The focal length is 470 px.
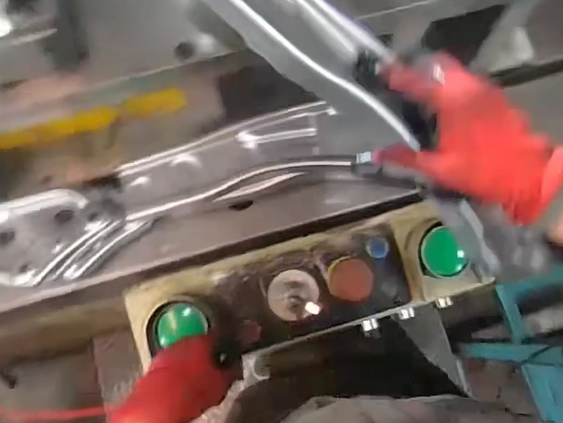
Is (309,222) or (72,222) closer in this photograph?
(72,222)

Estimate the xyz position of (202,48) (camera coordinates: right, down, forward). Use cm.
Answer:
(-7.9, -16.2, 46.7)

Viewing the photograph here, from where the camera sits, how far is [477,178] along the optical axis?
338mm

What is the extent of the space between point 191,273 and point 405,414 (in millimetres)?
407

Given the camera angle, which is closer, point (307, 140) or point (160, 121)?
point (307, 140)

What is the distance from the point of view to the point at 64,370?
76.71 inches

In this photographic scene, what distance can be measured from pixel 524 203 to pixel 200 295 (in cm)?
43.7

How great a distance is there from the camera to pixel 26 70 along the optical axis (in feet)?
1.44

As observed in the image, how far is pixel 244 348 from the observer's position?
64.0 cm

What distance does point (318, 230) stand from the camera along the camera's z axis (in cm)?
66.0

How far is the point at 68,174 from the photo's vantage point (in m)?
0.65

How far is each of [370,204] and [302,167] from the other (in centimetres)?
12.3

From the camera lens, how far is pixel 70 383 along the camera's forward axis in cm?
196.1

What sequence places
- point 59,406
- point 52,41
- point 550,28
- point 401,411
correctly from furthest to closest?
point 59,406 → point 550,28 → point 52,41 → point 401,411

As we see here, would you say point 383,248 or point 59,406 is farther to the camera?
point 59,406

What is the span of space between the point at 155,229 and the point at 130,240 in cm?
3.6

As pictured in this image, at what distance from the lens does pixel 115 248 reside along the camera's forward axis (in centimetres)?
62.5

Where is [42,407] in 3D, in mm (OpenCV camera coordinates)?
(-933, 767, 1834)

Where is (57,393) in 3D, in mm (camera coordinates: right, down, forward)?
(-918, 744, 1919)

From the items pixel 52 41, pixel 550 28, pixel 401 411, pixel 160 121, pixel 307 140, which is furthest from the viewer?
pixel 550 28

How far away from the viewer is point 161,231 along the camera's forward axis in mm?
645

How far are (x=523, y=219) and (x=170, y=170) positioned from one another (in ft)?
1.36

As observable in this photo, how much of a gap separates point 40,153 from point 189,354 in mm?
356
